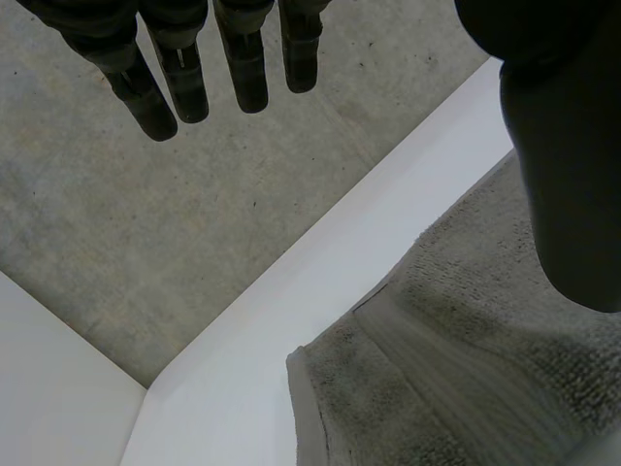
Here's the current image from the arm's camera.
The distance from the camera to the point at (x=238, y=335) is 20.8 inches.
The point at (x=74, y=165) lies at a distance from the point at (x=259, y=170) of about 11.4 inches.
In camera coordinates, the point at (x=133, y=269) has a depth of 24.8 inches.
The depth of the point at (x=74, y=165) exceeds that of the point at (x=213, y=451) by 10.2 inches.
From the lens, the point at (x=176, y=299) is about 25.7 inches away.
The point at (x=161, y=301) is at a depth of 25.4 inches.
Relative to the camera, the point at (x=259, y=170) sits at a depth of 25.8 inches.
